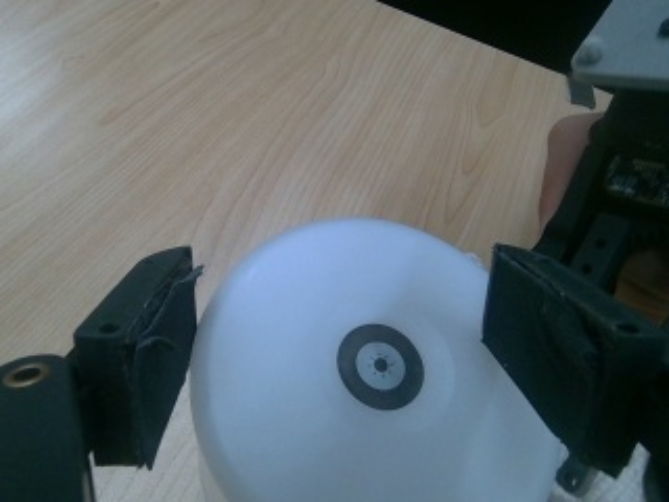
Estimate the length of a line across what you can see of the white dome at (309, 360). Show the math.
Actual size ≈ 5.8 cm
Endpoints: (193, 360), (494, 360)
Size in pixels = 494 − 193 = 301 px
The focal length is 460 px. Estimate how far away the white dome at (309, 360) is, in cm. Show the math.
Distance = focal length × actual size / size in pixels = 460 × 5.8 / 301 = 8.9 cm
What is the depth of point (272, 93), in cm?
33.1
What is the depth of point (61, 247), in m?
0.237
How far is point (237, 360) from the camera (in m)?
0.097
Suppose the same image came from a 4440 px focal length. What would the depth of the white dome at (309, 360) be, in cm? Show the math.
Distance = focal length × actual size / size in pixels = 4440 × 5.8 / 301 = 85.6 cm
